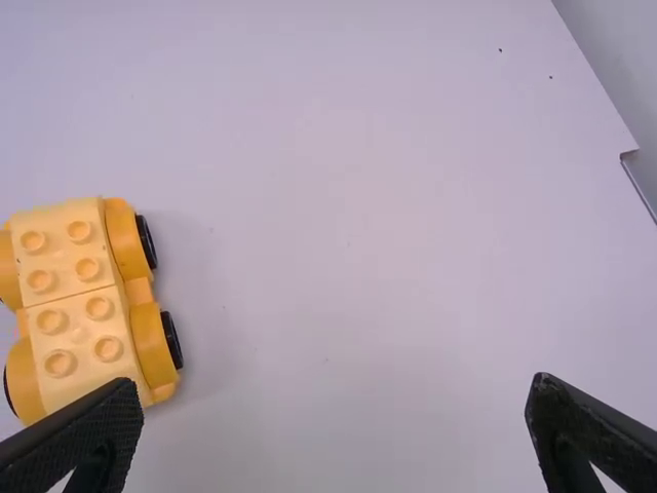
In the real scene, the point at (108, 433) and the point at (74, 189) are separated by 6 inches, point to point.
The image puts the point at (101, 324) at a depth of 6 inches.
From where the picture was taken, the point at (249, 157) is about 9 inches away.
The point at (74, 189) appears at a camera distance of 8 inches.
